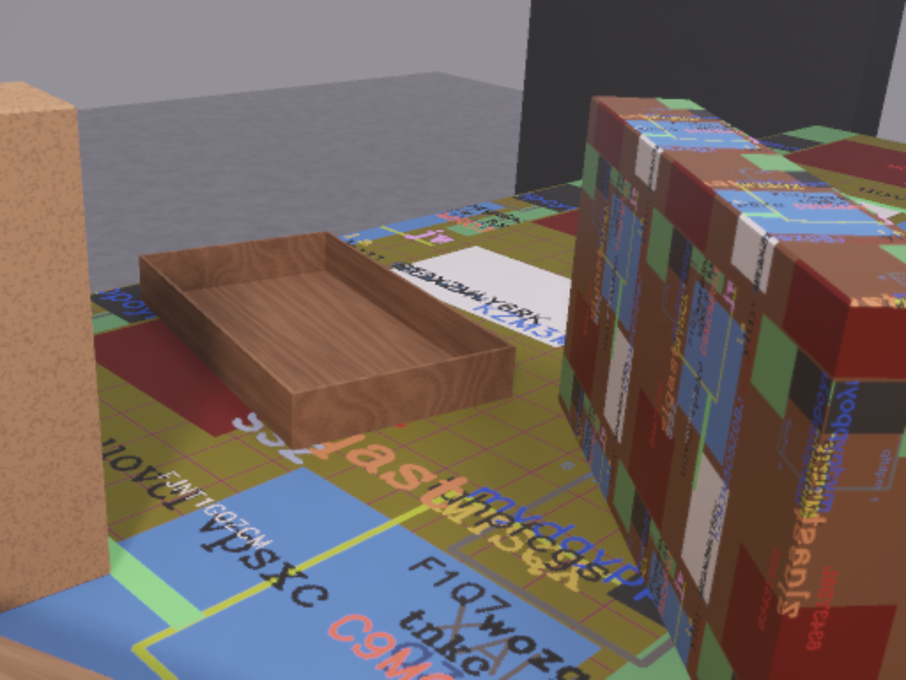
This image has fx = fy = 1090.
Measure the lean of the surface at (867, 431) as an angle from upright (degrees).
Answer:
0
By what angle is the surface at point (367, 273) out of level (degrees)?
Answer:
90
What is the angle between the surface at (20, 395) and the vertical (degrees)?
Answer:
0
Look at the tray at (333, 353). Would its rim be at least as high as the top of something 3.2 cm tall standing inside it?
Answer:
Nope
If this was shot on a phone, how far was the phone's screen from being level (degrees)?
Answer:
67
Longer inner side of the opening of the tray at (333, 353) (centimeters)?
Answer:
14.2
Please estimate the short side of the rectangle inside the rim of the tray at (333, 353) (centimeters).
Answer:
8.4
